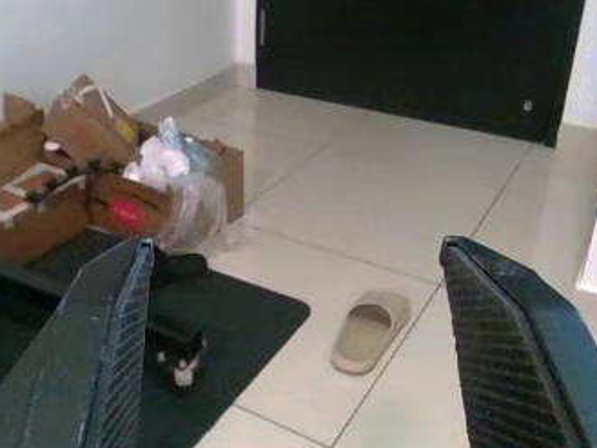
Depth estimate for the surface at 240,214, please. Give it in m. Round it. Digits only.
1.61
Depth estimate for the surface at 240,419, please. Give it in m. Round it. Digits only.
1.16
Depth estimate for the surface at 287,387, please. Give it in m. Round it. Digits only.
1.23
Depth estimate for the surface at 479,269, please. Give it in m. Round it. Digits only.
0.10
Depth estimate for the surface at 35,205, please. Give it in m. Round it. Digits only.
1.42
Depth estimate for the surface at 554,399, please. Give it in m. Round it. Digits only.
0.08
